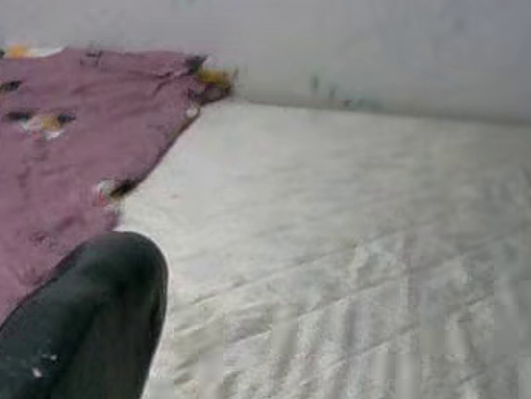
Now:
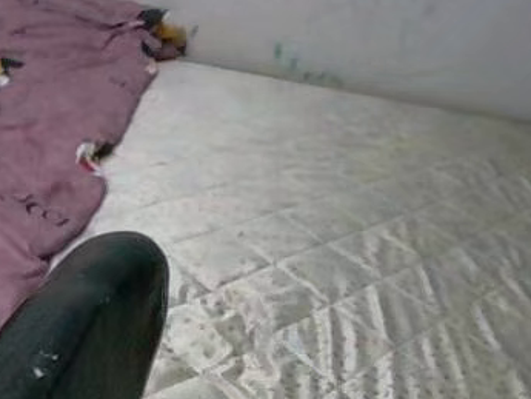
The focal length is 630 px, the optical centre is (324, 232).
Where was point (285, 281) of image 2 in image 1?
[256, 296]
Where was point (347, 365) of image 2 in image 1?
[291, 375]
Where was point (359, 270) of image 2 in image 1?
[336, 284]
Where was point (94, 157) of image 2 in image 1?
[114, 194]
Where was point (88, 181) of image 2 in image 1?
[100, 215]
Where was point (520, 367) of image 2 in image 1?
[482, 378]
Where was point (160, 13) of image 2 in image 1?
[201, 59]
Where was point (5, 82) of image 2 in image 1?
[56, 135]
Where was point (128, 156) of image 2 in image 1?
[148, 191]
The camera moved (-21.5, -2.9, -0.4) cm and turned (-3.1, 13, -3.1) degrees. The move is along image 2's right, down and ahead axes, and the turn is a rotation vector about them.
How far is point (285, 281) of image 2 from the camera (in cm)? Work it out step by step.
Match in image 1: (256, 296)
Lens distortion: small
Without the rotation = (256, 296) rotated by (3.1, -13, 3.1) degrees = (103, 256)
Shift in x = 103 - 285 = -182 px
Pixels from centre = 103 - 324 = -221 px
Depth = (focal length * move right - pixels from centre * move ahead) / shift = (630 * (-21.5) - (-221) * (-0.4)) / (-182) = (-13545 - 88.4) / (-182) = -13633.4 / (-182) = 74.9 cm
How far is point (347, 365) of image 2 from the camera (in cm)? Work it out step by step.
Match in image 1: (291, 375)
Lens distortion: small
Without the rotation = (291, 375) rotated by (3.1, -13, 3.1) degrees = (137, 338)
Shift in x = 137 - 347 = -210 px
Pixels from centre = 137 - 324 = -187 px
Depth = (focal length * move right - pixels from centre * move ahead) / shift = (630 * (-21.5) - (-187) * (-0.4)) / (-210) = (-13545 - 74.8) / (-210) = -13619.8 / (-210) = 64.9 cm
